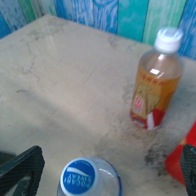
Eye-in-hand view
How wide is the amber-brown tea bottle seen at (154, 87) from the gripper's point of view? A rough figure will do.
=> Roughly 6 centimetres.
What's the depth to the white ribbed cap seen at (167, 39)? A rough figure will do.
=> Roughly 19 centimetres.
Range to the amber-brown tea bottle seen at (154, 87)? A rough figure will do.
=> Roughly 23 centimetres.
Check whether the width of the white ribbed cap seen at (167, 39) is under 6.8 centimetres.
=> Yes.
